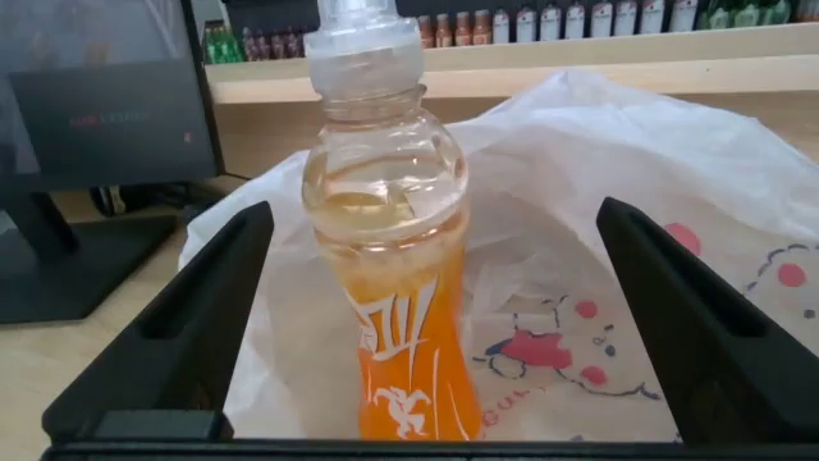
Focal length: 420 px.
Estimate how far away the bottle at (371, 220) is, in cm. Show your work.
Physical size ≈ 6.0 cm
Edge pixels: (313, 224), (468, 216)
Apparent size = √((468 - 313)² + (224 - 216)²) = 155 px
Depth = focal length · physical size / apparent size = 420 · 6.0 / 155 = 16.3 cm
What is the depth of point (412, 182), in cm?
15.2
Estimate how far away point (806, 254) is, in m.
0.19
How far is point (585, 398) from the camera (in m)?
0.26
